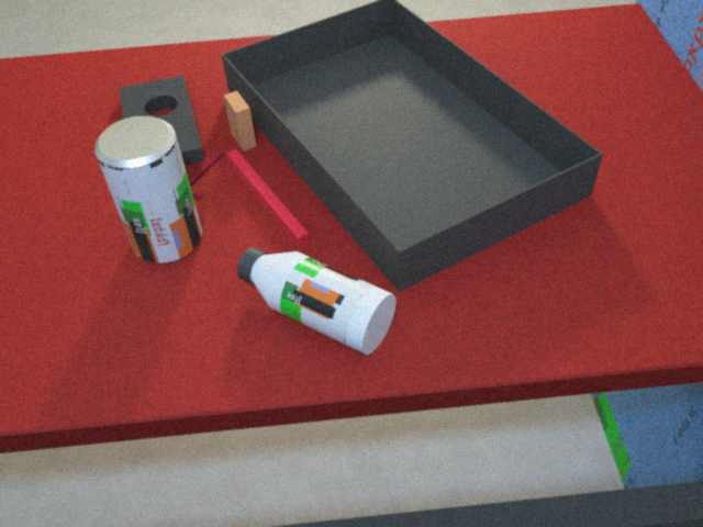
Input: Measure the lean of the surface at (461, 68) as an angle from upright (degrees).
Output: 0 deg
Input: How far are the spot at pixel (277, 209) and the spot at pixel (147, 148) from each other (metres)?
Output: 0.146 m
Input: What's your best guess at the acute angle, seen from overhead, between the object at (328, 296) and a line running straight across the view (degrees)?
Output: 32 deg
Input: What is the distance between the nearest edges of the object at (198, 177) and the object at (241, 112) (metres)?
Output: 0.020 m
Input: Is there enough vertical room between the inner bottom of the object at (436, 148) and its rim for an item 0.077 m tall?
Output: No
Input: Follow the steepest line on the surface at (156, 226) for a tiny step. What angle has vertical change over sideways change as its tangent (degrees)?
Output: 90 deg
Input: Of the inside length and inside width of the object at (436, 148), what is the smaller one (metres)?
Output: 0.219 m
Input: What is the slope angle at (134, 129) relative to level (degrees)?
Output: 0 deg
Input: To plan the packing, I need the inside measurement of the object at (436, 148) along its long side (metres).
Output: 0.352 m
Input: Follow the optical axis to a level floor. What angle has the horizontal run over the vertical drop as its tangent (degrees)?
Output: 42 deg
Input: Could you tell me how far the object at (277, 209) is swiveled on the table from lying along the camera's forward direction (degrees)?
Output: 30 deg
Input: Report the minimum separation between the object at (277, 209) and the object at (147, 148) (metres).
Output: 0.064 m
